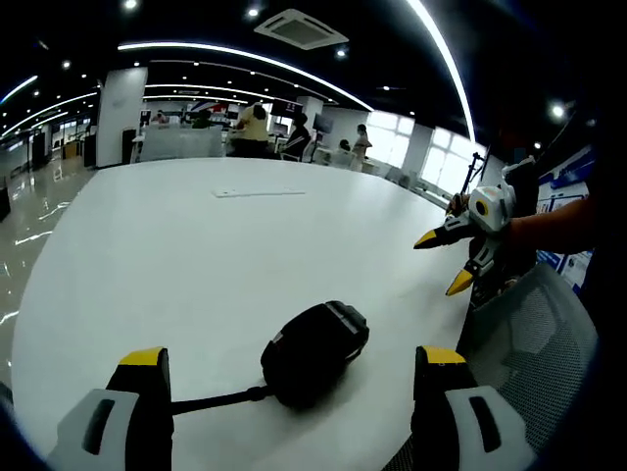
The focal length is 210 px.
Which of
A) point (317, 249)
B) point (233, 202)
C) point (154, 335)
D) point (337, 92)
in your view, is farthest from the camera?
point (337, 92)

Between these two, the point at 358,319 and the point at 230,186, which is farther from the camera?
the point at 230,186

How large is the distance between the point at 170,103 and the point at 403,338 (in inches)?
282.87

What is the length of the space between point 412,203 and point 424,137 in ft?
16.88

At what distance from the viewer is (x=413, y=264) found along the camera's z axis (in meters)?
0.41

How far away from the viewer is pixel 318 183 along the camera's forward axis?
81.9cm

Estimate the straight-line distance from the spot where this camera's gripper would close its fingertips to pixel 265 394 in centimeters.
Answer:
8.4

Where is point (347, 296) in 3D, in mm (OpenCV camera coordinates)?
(62, 67, 280)

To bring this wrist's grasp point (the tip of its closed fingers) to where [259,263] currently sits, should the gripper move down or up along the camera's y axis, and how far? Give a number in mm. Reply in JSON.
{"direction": "up", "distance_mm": 37}

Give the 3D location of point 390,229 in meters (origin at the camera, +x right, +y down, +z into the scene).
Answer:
(0.251, -0.056, 0.556)

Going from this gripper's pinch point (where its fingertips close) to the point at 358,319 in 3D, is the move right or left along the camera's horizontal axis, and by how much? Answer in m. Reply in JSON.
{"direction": "right", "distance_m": 0.037}

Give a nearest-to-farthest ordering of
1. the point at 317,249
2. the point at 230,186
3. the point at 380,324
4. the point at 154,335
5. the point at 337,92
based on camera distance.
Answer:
the point at 154,335 < the point at 380,324 < the point at 317,249 < the point at 230,186 < the point at 337,92

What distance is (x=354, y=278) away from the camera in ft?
1.05

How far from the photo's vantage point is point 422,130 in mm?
4337

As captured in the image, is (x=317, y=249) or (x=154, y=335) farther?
(x=317, y=249)

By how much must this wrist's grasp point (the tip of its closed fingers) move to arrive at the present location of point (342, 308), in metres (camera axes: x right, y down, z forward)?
(0.026, -0.015, 0.030)

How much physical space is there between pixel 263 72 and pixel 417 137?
4.67 meters

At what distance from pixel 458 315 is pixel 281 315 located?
0.32m

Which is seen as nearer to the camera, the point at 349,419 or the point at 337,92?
the point at 349,419

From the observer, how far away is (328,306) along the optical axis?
5.68 inches

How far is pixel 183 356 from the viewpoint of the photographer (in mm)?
154

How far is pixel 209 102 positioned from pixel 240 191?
22.921 feet

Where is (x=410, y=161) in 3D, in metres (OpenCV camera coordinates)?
(3.030, -2.441, 4.867)

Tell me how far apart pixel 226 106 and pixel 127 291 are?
23.393 ft

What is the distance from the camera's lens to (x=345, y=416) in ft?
0.46

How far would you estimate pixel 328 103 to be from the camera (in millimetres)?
6084

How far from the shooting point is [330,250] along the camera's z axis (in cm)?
37.6
